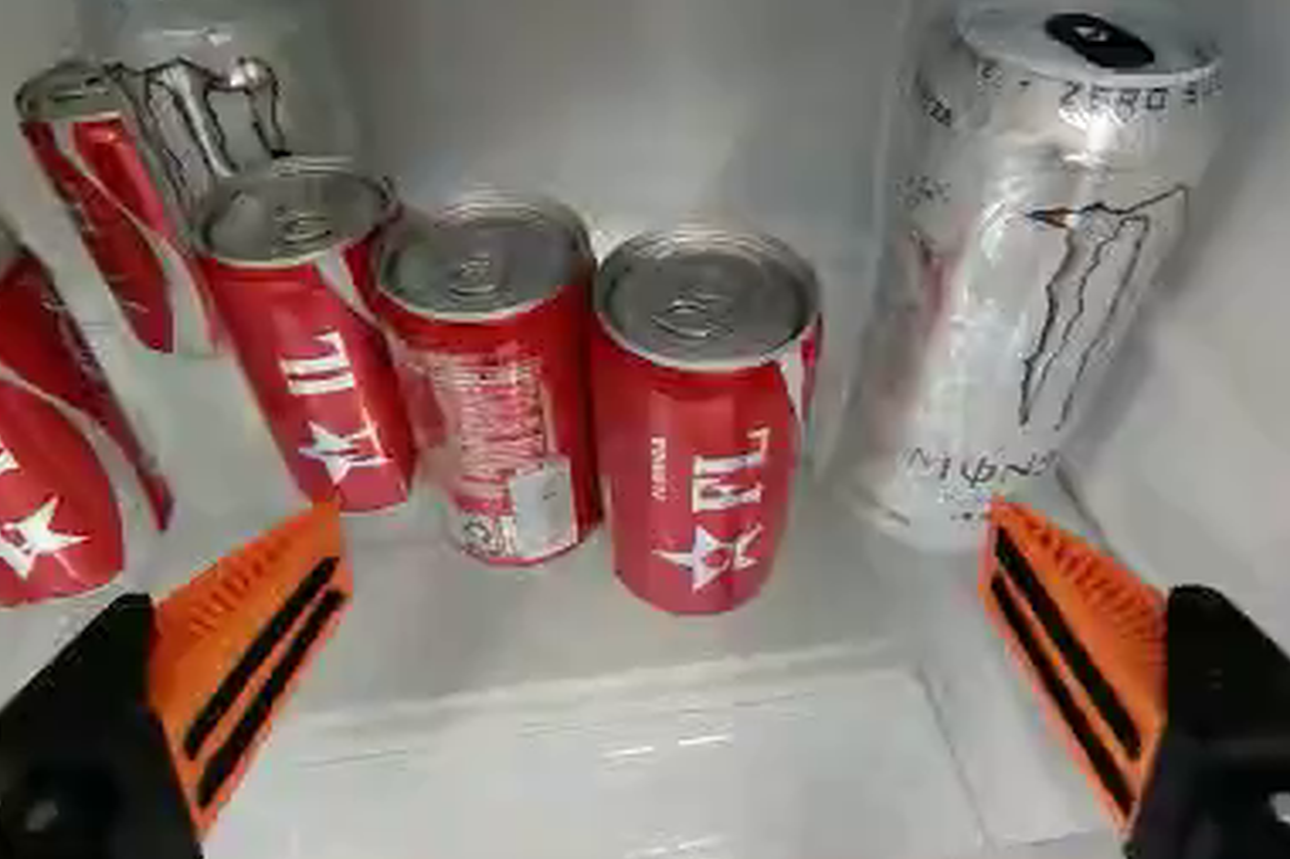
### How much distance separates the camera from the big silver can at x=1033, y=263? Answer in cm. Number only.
18.2

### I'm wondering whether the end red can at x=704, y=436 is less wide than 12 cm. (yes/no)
Yes

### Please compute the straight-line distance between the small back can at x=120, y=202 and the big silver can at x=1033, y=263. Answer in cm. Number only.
28.6

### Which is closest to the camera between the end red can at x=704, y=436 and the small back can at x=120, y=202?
end red can

